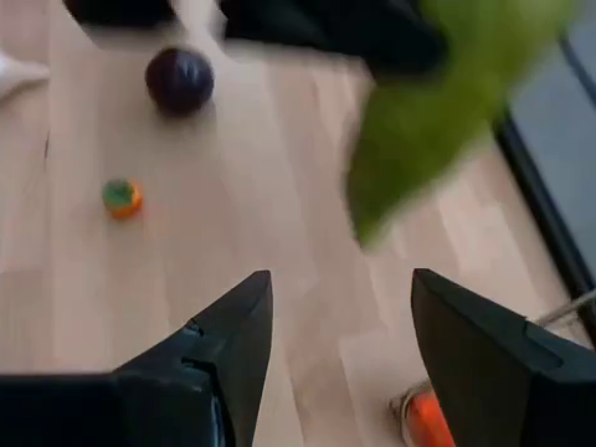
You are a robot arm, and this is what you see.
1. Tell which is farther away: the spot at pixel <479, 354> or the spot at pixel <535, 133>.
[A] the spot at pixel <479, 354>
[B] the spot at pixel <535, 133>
[B]
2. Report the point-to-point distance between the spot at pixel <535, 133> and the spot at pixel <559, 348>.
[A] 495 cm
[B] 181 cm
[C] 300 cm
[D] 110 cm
[B]
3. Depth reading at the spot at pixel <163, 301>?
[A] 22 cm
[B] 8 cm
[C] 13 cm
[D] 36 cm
[D]
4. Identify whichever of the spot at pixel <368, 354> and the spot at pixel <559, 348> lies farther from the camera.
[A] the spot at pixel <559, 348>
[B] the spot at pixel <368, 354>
[B]
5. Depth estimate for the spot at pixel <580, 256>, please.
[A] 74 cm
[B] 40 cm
[B]
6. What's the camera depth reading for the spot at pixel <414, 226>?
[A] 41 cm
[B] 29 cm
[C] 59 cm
[A]
